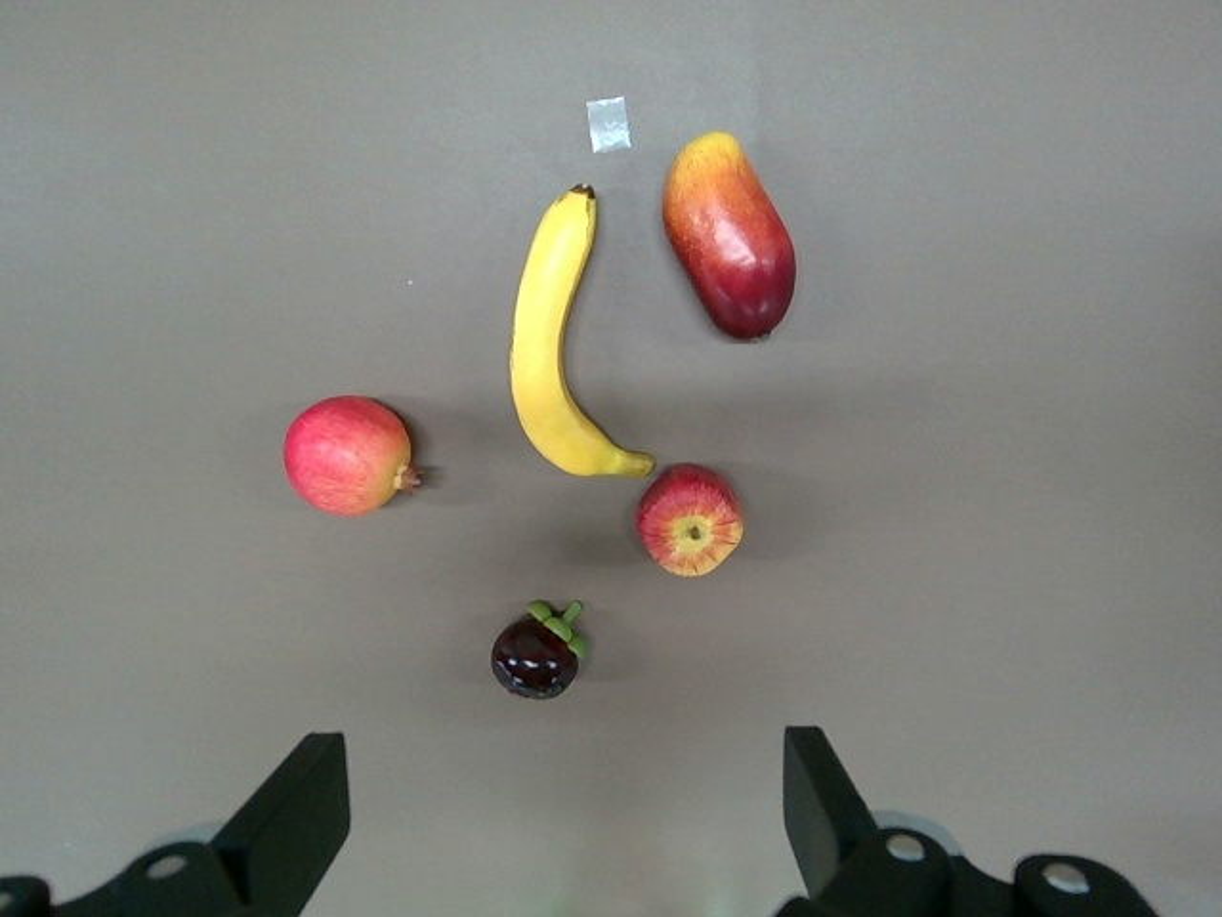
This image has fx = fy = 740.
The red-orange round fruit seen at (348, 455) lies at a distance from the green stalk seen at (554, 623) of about 181 mm.
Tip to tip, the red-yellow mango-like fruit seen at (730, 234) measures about 116 mm.
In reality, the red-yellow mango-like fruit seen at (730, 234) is 61 mm wide.
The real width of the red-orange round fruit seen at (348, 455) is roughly 79 mm.
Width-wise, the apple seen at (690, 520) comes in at 66 mm.
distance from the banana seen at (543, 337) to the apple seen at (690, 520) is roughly 146 mm
